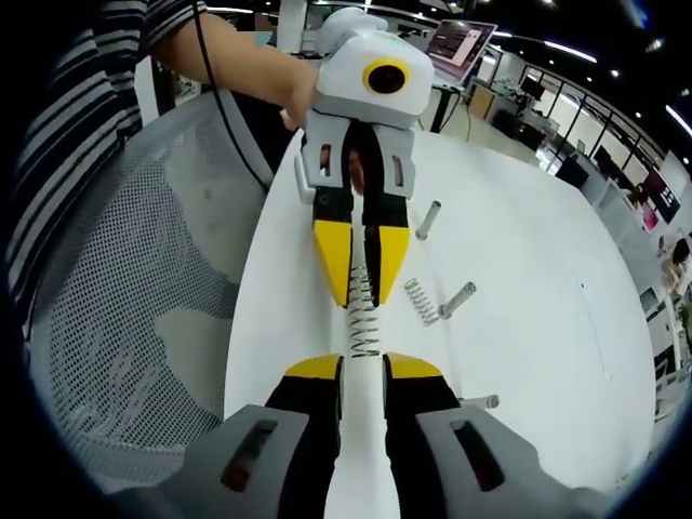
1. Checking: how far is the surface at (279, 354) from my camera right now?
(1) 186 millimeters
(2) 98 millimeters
(1)
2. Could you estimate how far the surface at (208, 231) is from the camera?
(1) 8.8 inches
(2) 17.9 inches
(1)
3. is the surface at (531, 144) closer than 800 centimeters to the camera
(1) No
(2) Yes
(2)
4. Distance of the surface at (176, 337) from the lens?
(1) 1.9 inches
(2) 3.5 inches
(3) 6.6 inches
(3)
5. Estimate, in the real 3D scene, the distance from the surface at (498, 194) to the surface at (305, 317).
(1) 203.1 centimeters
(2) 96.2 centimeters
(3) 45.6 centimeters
(3)
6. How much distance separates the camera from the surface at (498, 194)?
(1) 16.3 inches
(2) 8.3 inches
(1)
